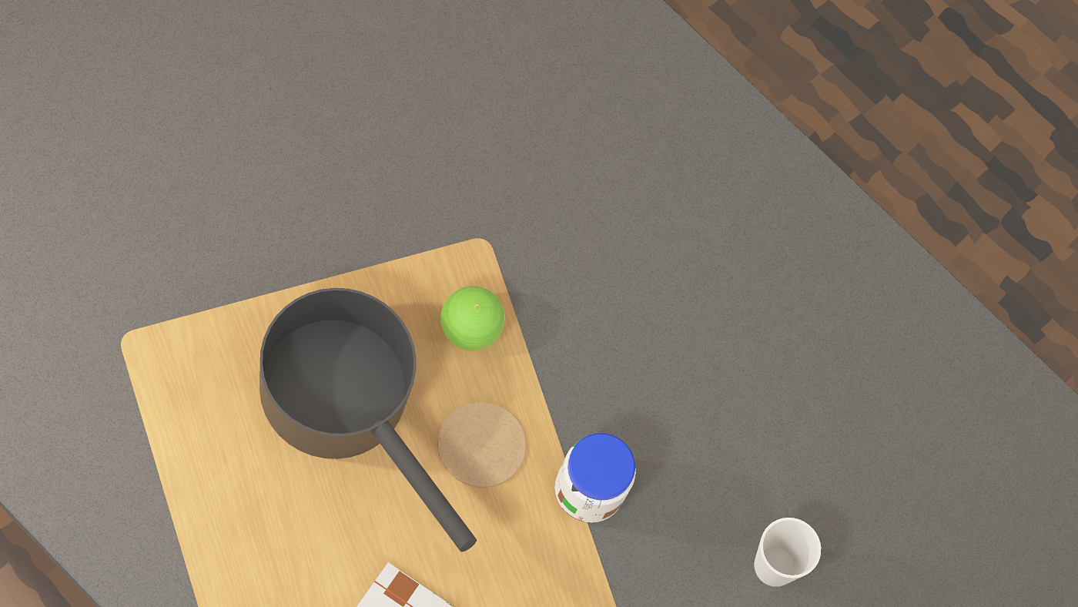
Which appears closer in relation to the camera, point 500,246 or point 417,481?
point 417,481

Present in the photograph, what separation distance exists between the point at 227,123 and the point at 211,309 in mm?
228

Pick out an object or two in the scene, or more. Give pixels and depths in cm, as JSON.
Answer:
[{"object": "pot", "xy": [346, 386], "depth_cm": 299.9}, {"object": "coaster", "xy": [481, 444], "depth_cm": 299.6}]

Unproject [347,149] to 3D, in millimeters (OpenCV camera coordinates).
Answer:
(-221, -178, 3101)

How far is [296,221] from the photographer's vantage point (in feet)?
10.050

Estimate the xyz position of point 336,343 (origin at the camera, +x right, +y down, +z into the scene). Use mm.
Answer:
(-228, 45, 3014)

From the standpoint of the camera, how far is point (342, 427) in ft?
9.785

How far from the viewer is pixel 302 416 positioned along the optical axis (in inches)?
117.36

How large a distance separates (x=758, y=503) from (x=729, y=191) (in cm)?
37.8

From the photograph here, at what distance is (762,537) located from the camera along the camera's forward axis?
9.585 feet

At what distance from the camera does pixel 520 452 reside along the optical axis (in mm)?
2999

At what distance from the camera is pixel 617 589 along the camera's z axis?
296.5 centimetres

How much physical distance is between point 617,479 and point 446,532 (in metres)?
0.199

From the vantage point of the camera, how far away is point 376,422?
2.896 m

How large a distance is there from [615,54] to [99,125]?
0.612m

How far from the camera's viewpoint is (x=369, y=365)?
3.011 m
